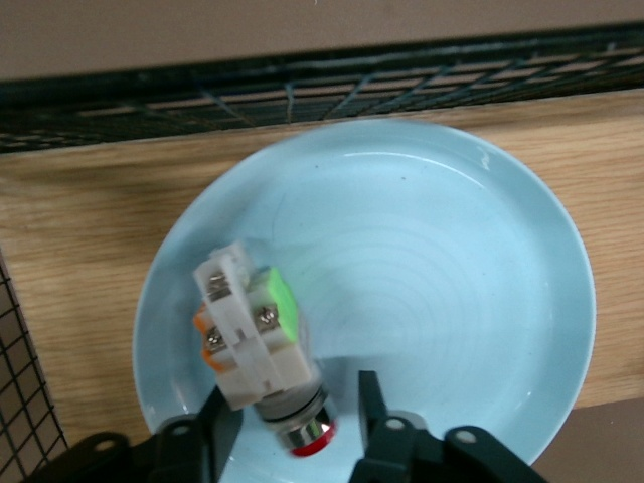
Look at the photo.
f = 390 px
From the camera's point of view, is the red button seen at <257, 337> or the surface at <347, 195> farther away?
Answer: the surface at <347, 195>
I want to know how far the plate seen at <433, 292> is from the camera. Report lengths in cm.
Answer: around 16.8 centimetres
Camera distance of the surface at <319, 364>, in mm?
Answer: around 171 millimetres
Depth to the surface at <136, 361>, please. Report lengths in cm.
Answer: around 14.2 centimetres
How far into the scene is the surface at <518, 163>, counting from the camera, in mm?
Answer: around 145 millimetres
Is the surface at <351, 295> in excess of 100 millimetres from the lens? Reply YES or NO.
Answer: YES
